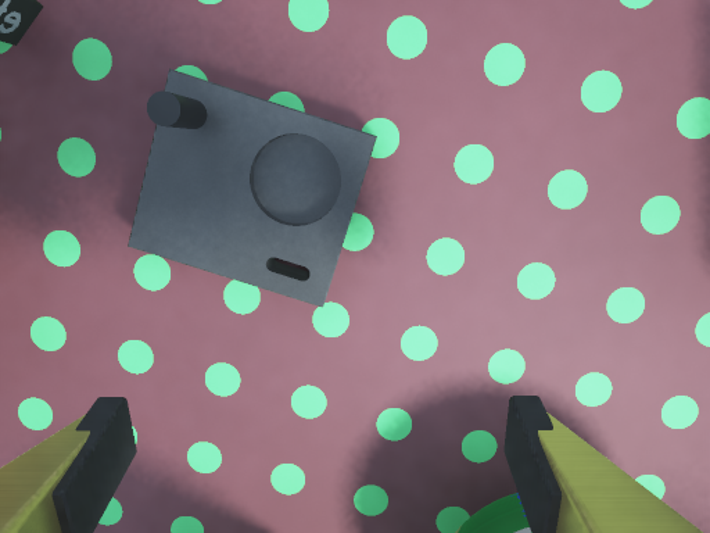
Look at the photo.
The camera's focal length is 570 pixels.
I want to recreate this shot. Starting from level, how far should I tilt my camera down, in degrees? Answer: 78
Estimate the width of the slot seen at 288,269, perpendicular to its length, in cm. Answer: 0.5
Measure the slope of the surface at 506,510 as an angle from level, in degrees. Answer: 77
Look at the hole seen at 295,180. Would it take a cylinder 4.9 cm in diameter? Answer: no
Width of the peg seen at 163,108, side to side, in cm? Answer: 1.0
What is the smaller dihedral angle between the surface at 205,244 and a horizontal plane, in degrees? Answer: 0
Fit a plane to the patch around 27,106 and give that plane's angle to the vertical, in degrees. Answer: 90
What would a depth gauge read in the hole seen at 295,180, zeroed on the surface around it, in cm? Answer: 0.6
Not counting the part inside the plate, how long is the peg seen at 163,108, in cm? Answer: 2.6
